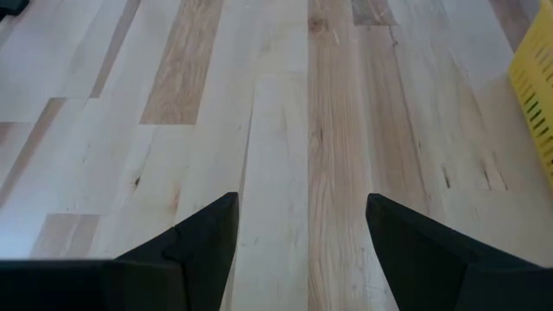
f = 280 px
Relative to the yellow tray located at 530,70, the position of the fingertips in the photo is lower.
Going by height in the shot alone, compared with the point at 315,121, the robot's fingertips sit lower.
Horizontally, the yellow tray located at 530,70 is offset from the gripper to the right.
